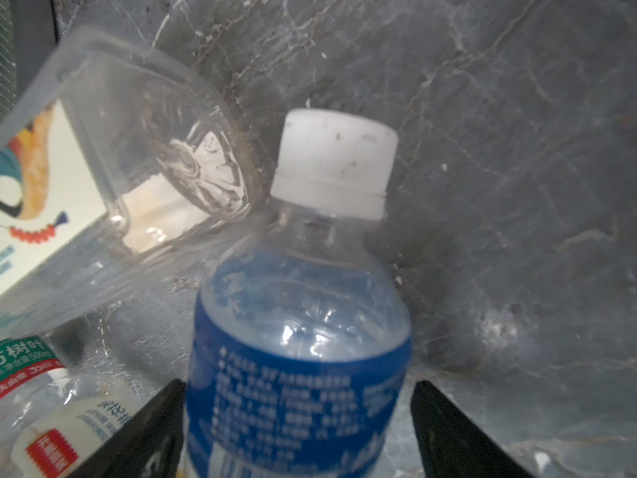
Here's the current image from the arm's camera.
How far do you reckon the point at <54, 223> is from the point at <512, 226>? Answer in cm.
13.5 cm

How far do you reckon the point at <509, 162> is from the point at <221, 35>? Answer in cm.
11.6 cm

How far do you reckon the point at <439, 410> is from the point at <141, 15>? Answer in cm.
18.1 cm

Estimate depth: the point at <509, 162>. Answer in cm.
9.2 cm

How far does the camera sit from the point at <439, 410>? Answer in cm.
7.9 cm

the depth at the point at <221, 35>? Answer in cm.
10.6 cm

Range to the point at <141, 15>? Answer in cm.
11.3 cm

